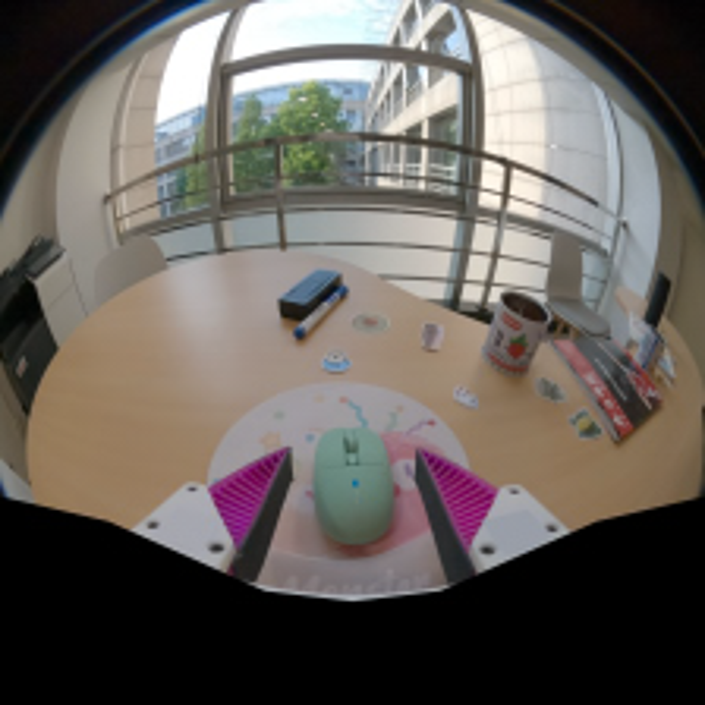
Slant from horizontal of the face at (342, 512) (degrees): 20
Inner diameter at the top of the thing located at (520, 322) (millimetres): 67
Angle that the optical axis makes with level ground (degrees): 39
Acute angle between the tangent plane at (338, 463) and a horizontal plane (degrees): 14
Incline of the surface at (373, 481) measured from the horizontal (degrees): 12
